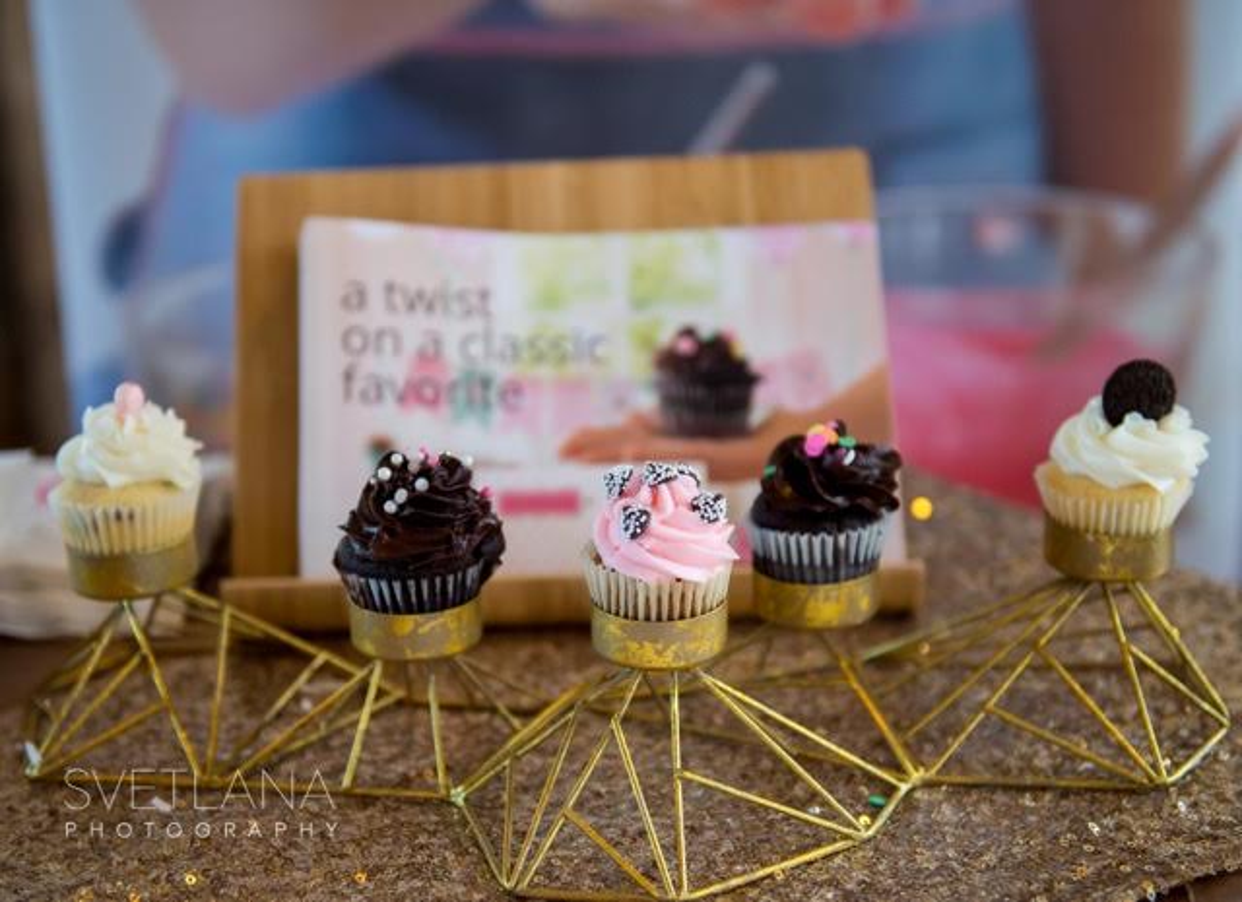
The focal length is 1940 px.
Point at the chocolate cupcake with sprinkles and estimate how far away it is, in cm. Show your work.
Position in the image: (823, 513)
Endpoints: (761, 612), (850, 435)
Size in pixels = √((850 - 761)² + (612 - 435)²) = 198 px
Real size ≈ 6.4 cm
Distance = focal length × real size / size in pixels = 1940 × 6.4 / 198 = 62.7 cm
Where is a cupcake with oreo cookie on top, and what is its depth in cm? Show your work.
Position in the image: (1124, 458)
Endpoints: (1074, 528), (1173, 379)
Size in pixels = √((1173 - 1074)² + (528 - 379)²) = 179 px
Real size ≈ 5.8 cm
Distance = focal length × real size / size in pixels = 1940 × 5.8 / 179 = 62.9 cm
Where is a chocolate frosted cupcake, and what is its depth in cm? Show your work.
Position in the image: (418, 538)
Endpoints: (359, 606), (470, 472)
Size in pixels = √((470 - 359)² + (606 - 472)²) = 174 px
Real size ≈ 5.4 cm
Distance = focal length × real size / size in pixels = 1940 × 5.4 / 174 = 60.2 cm
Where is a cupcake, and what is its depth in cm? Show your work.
Position in the image: (127, 480)
Endpoints: (107, 557), (140, 388)
Size in pixels = √((140 - 107)² + (557 - 388)²) = 172 px
Real size ≈ 5.7 cm
Distance = focal length × real size / size in pixels = 1940 × 5.7 / 172 = 64.3 cm
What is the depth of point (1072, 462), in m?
0.633
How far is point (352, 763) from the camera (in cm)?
64.2
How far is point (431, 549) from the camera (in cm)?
59.9
